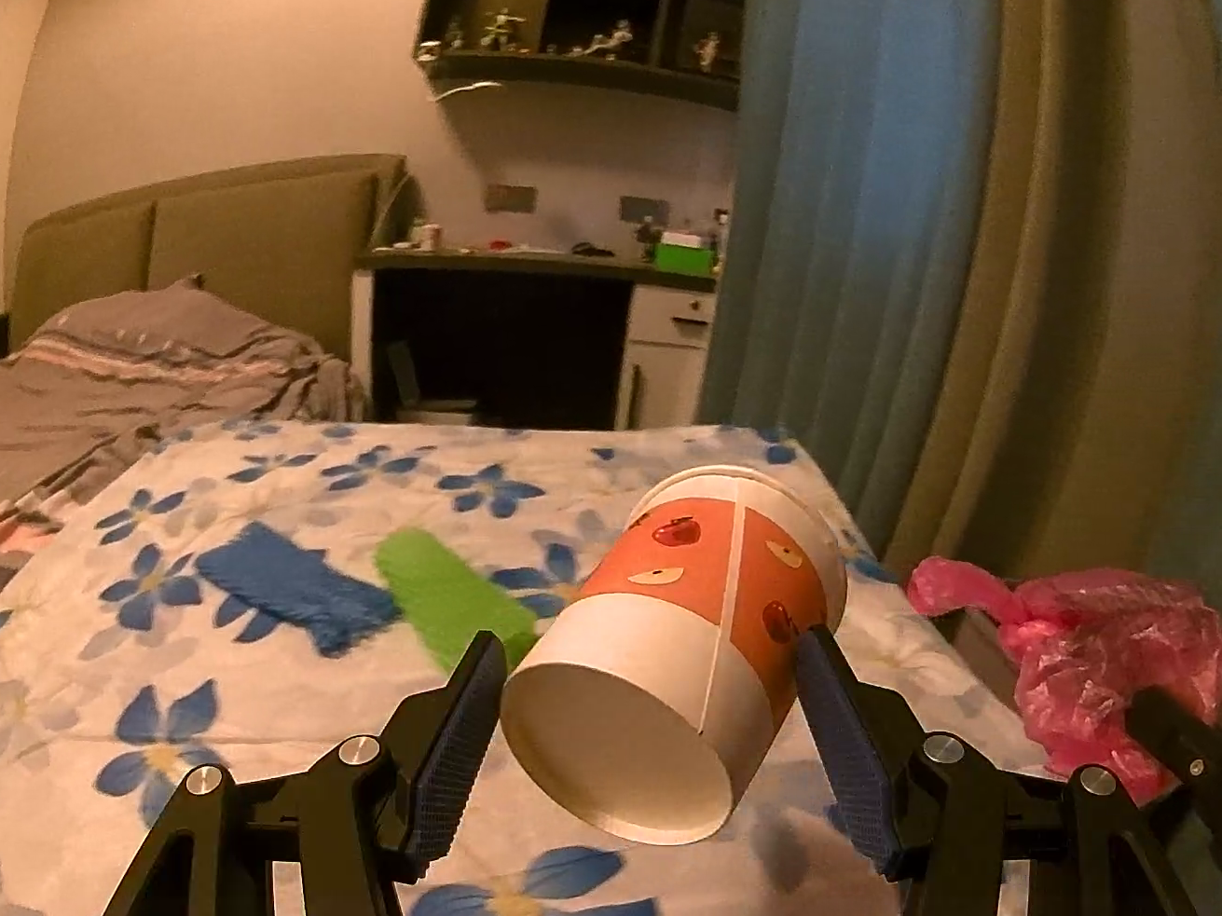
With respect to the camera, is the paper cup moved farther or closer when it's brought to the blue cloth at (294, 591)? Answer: farther
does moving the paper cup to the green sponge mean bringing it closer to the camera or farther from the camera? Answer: farther
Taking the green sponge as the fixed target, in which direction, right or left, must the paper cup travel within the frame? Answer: left
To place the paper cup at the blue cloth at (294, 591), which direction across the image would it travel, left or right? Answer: left
